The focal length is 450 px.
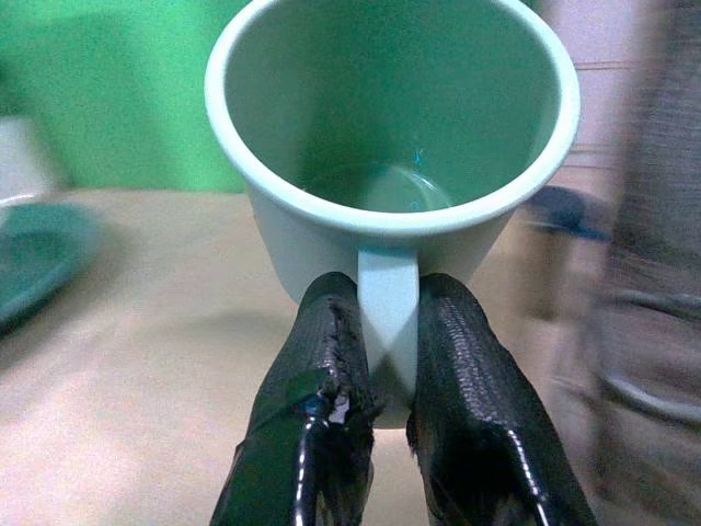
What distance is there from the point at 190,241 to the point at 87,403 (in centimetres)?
16.9

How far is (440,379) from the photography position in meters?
0.06

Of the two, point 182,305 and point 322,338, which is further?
point 182,305

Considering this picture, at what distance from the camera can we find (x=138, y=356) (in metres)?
0.26

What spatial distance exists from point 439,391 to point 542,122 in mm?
64

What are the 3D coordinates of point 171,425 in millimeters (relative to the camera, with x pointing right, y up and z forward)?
(-88, -83, 219)

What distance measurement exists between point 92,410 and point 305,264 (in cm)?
19.6

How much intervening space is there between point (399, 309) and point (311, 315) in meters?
0.02

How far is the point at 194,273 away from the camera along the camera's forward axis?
335 mm

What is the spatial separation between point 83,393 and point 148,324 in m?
0.06

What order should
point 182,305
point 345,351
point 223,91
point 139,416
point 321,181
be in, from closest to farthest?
point 345,351 < point 223,91 < point 321,181 < point 139,416 < point 182,305

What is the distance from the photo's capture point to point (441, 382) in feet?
0.21

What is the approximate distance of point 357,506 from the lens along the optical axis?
67 millimetres

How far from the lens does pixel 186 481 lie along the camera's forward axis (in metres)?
0.19

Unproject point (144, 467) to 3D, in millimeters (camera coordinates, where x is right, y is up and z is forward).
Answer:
(-93, -95, 201)

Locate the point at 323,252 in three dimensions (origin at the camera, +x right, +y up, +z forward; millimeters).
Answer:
(-5, 1, 88)

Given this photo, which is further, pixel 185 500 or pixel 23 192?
pixel 23 192

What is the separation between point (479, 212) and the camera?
74 mm

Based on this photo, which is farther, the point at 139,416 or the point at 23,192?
the point at 23,192

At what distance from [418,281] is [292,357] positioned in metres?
0.03

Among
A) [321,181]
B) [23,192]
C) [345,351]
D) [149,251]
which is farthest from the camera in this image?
[23,192]

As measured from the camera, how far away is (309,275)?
106mm

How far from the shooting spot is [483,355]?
6.5 cm
